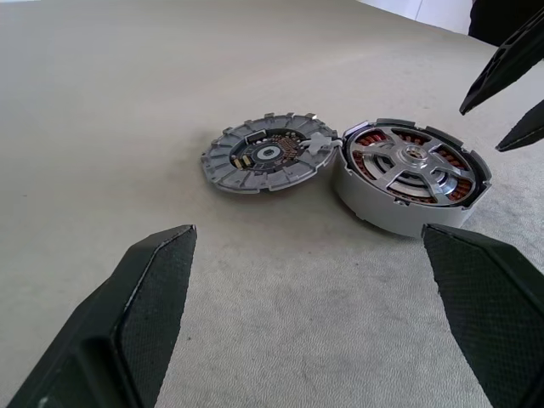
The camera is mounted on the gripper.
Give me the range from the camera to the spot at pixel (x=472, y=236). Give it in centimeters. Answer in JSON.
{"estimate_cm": 8.3}
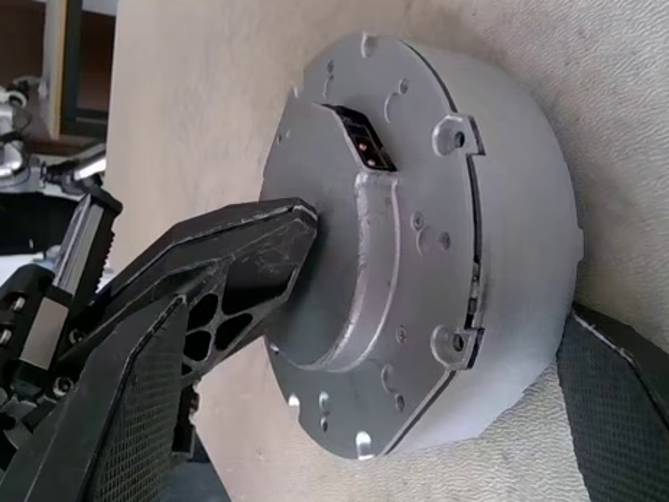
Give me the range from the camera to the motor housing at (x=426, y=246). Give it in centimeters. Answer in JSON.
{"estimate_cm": 9.7}
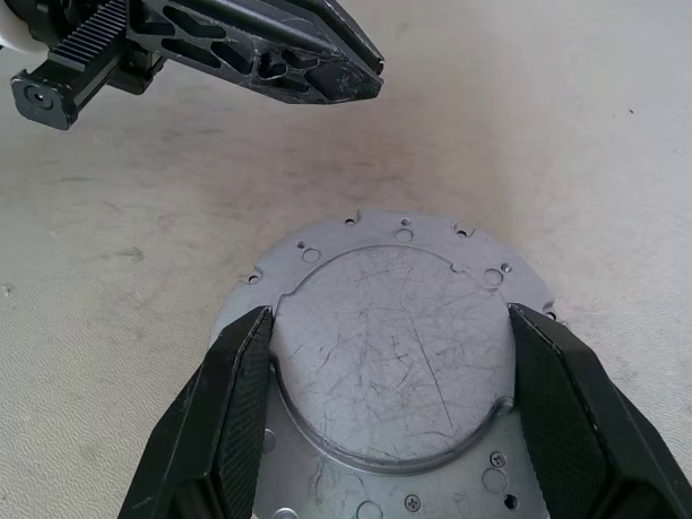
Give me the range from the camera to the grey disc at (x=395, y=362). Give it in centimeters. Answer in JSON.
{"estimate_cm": 9.6}
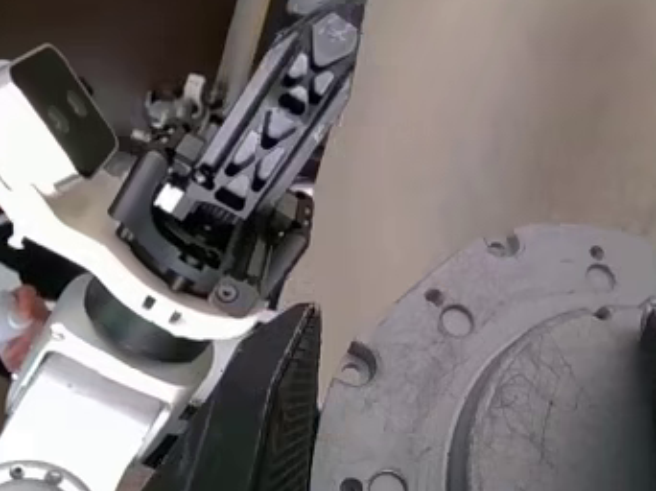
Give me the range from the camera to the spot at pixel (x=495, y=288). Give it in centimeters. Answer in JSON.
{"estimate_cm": 9.9}
